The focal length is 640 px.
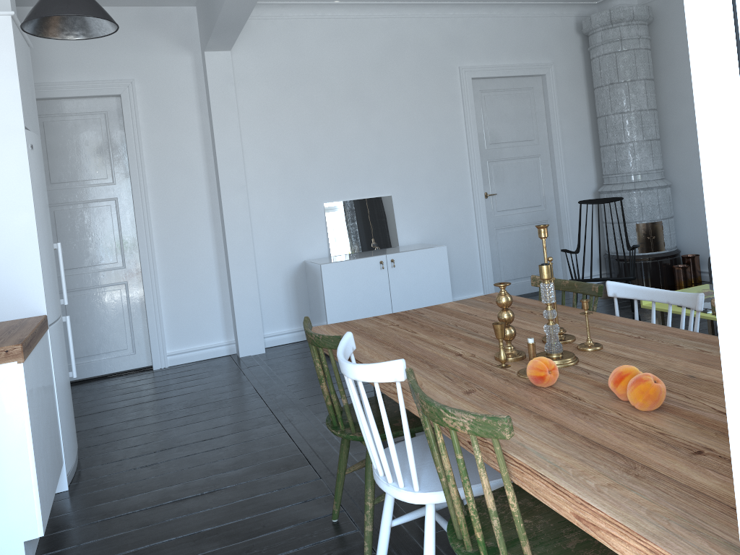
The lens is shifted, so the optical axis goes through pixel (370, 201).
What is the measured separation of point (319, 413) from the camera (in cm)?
385

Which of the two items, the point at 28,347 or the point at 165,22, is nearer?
the point at 28,347

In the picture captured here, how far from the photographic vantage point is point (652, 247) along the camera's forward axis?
654 centimetres

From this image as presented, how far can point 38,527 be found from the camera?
94.8 inches

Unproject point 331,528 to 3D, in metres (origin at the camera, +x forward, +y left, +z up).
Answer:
(2.51, 0.15, -1.29)

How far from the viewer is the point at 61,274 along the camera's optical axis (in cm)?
368

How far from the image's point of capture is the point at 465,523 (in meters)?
1.48

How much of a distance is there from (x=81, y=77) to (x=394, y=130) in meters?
2.83

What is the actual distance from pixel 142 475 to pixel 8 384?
1.12 metres

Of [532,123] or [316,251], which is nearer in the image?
[316,251]

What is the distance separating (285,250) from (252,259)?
0.39m

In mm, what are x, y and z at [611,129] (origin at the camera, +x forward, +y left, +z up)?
(6693, -2542, 756)

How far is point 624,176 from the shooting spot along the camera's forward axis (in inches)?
261

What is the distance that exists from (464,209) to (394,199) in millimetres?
779

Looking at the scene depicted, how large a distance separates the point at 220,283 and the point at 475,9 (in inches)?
148

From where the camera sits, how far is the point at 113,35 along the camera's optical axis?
5.38 m

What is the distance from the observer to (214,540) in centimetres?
253

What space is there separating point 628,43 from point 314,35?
10.6ft

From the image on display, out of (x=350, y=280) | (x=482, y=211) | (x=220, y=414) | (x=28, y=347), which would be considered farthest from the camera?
(x=482, y=211)

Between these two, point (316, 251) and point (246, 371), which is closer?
point (246, 371)

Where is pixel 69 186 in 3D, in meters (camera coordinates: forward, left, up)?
(5.28, 2.50, 0.12)

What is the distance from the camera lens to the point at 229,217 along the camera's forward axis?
5487 mm

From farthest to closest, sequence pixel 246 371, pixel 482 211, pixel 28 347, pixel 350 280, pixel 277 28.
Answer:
pixel 482 211 → pixel 277 28 → pixel 350 280 → pixel 246 371 → pixel 28 347
